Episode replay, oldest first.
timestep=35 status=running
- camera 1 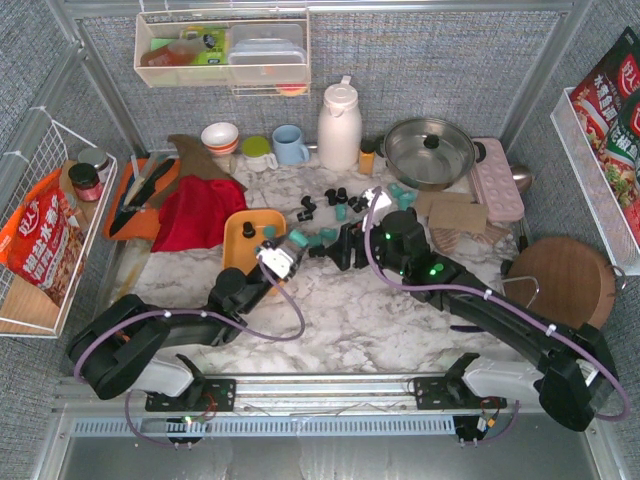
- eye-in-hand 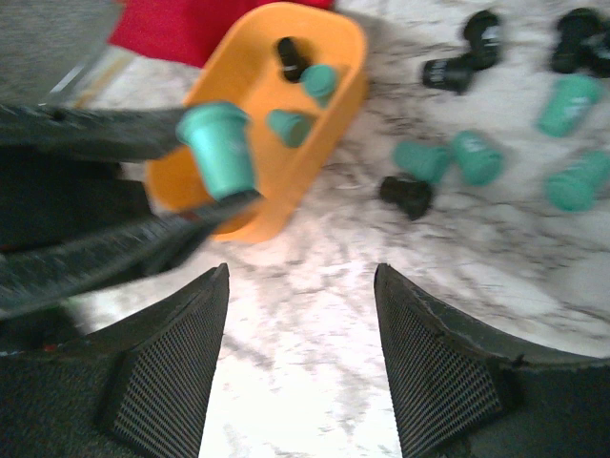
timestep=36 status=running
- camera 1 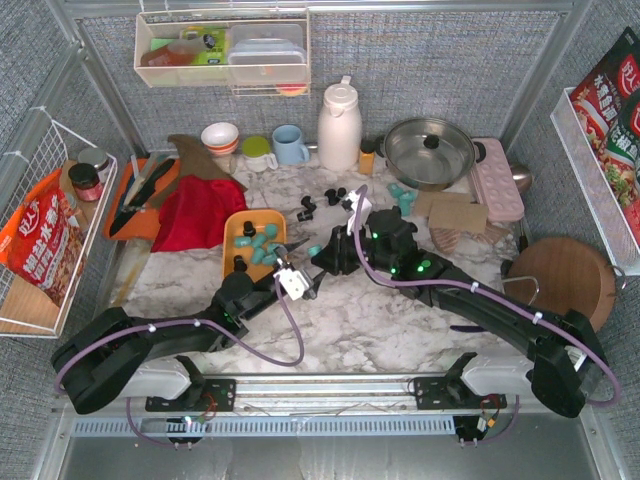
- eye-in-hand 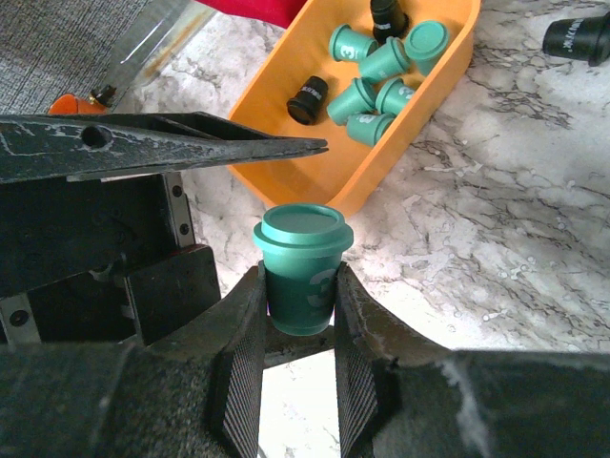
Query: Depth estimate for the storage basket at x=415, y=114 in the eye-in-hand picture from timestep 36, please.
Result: 12.0 inches, roughly.
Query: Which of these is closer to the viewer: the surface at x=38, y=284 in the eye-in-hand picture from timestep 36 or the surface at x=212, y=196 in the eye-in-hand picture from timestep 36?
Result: It's the surface at x=38, y=284 in the eye-in-hand picture from timestep 36.
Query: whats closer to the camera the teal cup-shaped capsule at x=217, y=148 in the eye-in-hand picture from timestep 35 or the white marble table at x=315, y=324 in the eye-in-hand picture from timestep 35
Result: The teal cup-shaped capsule sits closer.
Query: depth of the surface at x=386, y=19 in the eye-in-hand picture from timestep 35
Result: Somewhere near 16.2 inches.
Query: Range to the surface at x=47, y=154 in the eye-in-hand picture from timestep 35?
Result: Roughly 6.5 inches from the viewpoint.
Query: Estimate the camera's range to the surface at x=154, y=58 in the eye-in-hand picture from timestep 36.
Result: About 22.7 inches from the camera.
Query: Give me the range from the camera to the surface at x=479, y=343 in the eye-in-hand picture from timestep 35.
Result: About 2.9 inches.
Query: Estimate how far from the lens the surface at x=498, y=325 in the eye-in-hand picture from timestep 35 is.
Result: Estimated at 11.5 inches.
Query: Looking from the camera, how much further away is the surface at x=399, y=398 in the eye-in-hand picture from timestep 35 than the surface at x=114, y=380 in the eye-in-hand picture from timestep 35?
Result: It's 1.9 inches farther away.
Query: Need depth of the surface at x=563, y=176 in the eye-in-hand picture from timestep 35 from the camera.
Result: Its depth is about 10.8 inches.
